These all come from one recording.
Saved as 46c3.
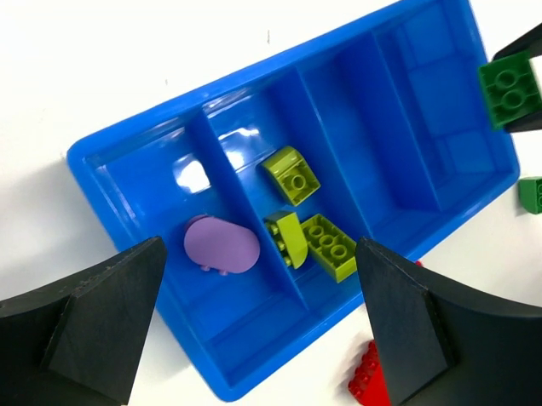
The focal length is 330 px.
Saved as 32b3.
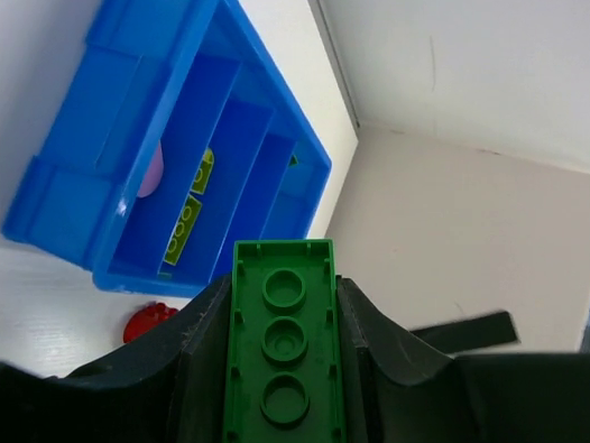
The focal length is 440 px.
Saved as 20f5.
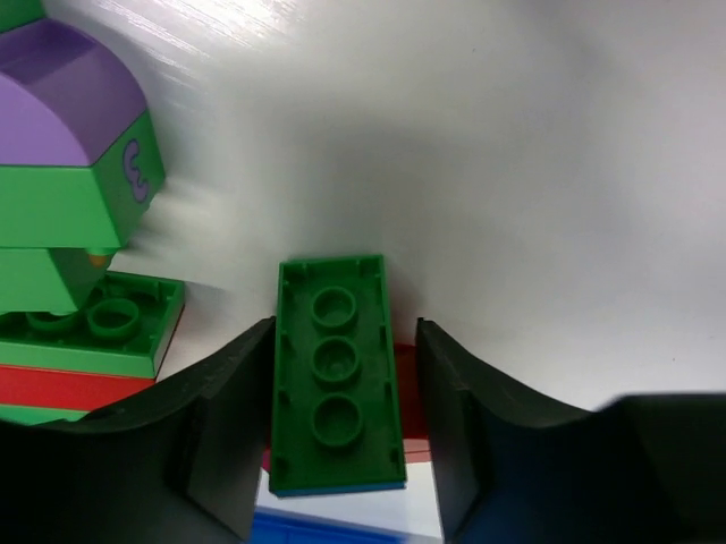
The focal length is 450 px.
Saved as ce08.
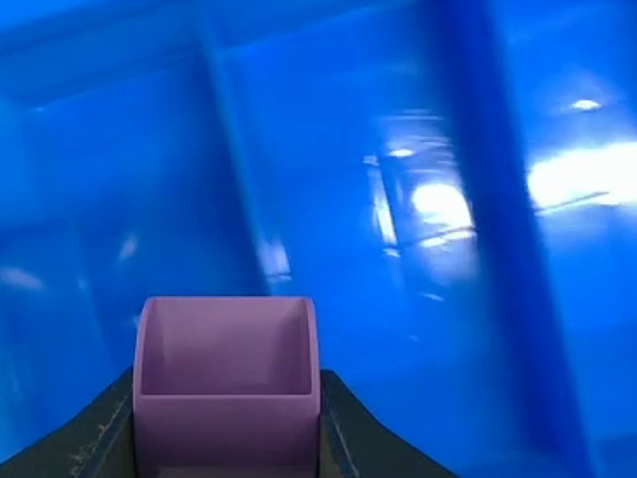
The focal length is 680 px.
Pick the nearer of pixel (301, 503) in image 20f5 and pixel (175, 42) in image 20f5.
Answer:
Pretty sure it's pixel (175, 42) in image 20f5.
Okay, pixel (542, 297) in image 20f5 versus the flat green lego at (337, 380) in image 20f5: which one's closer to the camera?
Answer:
The flat green lego at (337, 380) in image 20f5 is in front.
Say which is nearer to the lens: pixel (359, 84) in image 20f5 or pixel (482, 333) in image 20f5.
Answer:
The nearer one is pixel (359, 84) in image 20f5.
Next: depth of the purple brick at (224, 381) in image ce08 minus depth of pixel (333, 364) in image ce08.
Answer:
Approximately -14.0 centimetres.
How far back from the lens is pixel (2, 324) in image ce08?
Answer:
I'd estimate 18.8 centimetres.
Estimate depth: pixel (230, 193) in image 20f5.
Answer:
About 12.0 centimetres.
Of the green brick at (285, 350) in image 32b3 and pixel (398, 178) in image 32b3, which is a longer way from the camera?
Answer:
Pixel (398, 178) in image 32b3 is further away.
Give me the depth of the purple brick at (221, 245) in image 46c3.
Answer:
Looks like 26.9 centimetres.
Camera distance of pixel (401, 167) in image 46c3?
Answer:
Around 33.5 centimetres.
